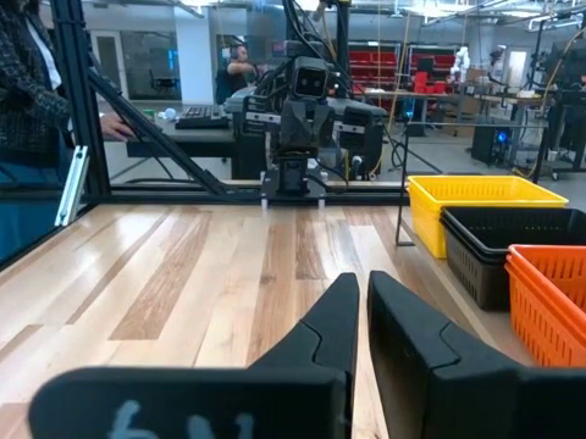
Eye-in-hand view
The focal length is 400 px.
Depth-wise, which is further back, the spot at pixel (x=551, y=26) or the spot at pixel (x=72, y=21)?
spot at pixel (x=551, y=26)
Compute the depth of the spot at pixel (x=388, y=364) in camera coordinates. I need it in m.
0.08
Tell me the distance from the camera to the spot at pixel (x=464, y=140). I need it in m.
4.10
depth check: the spot at pixel (x=497, y=34) beyond the spot at pixel (x=390, y=256)?
yep
How far back from the lens is the spot at pixel (x=585, y=162)? I need it in m.
3.99
